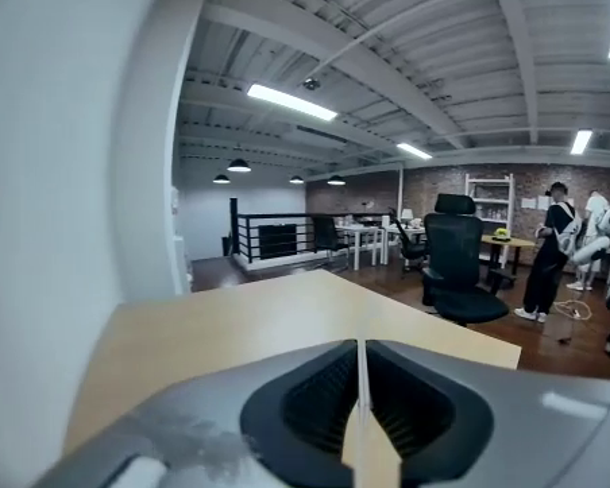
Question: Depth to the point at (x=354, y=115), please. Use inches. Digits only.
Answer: 133.7

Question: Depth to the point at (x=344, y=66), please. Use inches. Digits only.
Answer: 66.4

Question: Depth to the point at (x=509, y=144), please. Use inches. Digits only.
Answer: 103.4

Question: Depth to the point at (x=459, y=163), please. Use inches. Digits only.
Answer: 139.7

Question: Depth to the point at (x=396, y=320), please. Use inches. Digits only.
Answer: 23.1

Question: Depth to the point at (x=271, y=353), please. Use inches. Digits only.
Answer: 18.9

